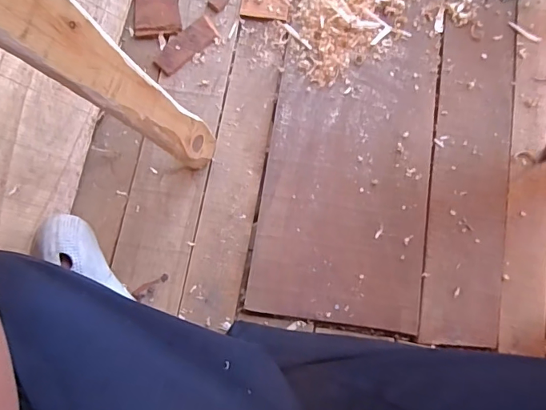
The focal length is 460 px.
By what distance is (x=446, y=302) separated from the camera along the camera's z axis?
1.722 feet

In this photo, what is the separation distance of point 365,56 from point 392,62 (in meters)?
0.04

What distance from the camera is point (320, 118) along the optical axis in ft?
1.85

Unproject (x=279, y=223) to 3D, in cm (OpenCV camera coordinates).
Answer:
(0.8, 2.0, 52.9)

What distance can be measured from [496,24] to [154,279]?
1.768ft

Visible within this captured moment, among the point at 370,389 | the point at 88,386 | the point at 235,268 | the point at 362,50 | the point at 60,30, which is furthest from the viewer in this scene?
the point at 362,50

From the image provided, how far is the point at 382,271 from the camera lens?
0.53m

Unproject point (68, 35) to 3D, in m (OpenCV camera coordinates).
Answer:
(-0.120, -0.099, 0.261)

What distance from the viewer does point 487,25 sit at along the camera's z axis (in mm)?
595

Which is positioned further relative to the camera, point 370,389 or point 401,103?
point 401,103

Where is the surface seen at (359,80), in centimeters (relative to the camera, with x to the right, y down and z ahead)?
(10.9, -15.8, 57.5)

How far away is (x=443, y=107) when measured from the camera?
57.0cm

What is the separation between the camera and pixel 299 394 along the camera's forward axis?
40.1 cm

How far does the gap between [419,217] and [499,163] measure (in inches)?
4.79

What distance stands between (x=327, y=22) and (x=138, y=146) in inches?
11.24

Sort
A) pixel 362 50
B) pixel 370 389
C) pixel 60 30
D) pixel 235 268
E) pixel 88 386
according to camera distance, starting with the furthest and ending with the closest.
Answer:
1. pixel 362 50
2. pixel 235 268
3. pixel 370 389
4. pixel 88 386
5. pixel 60 30

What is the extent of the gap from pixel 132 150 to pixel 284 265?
230mm

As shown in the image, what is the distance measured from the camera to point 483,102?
570mm

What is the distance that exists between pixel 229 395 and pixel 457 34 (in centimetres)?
51.7

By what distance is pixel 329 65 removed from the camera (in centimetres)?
57.2

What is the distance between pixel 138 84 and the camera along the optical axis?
349 mm

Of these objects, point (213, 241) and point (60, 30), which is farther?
point (213, 241)

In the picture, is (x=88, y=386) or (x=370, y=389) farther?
(x=370, y=389)
